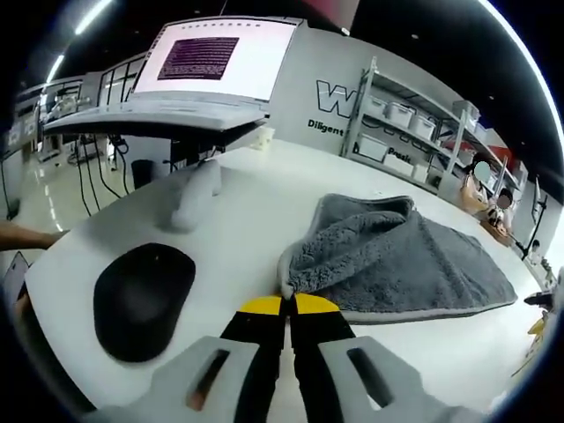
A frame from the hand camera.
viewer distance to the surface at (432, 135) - 2166 millimeters
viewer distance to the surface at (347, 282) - 158 millimeters
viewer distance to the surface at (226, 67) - 266 millimeters
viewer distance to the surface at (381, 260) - 189 millimeters
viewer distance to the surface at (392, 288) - 161 millimeters
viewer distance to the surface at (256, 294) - 137 millimeters
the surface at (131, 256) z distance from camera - 97 millimeters
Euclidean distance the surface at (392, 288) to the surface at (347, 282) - 57 millimeters
